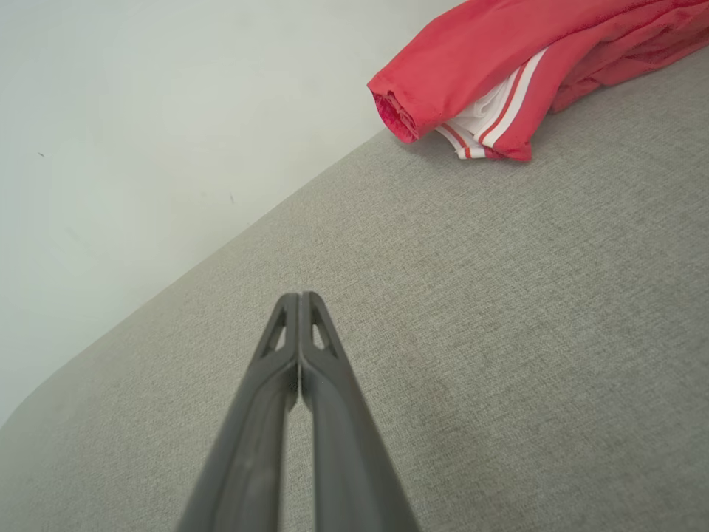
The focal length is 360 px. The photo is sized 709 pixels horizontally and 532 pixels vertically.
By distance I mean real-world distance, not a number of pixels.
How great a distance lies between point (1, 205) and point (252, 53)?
0.507 meters

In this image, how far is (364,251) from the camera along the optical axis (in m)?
0.277

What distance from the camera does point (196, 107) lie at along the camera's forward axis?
1.855 ft

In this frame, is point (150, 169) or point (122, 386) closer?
point (122, 386)

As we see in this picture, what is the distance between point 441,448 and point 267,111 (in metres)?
0.571

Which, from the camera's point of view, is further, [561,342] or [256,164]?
[256,164]

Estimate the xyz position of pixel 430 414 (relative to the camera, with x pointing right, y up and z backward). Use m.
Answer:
(0.036, -0.071, -0.173)

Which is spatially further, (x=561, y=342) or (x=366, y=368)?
(x=366, y=368)

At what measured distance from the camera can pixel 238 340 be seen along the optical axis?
281 millimetres

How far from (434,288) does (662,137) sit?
14.9cm

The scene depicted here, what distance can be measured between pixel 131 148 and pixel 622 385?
0.678m

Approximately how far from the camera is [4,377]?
2.370ft

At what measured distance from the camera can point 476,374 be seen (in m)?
0.176

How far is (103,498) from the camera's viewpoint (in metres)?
0.238

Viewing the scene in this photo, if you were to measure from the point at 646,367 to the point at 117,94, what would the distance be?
0.685 meters

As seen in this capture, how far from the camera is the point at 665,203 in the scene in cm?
19.0

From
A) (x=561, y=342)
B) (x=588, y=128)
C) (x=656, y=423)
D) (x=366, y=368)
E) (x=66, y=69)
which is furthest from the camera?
(x=66, y=69)

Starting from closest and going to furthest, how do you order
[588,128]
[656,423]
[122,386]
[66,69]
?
1. [656,423]
2. [588,128]
3. [122,386]
4. [66,69]

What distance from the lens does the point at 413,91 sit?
0.948 feet

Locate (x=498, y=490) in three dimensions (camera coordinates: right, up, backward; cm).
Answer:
(5.7, -8.9, -14.2)

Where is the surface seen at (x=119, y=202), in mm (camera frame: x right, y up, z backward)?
(-416, 114, -605)

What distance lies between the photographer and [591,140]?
0.799 feet

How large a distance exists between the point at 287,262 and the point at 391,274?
0.119 m
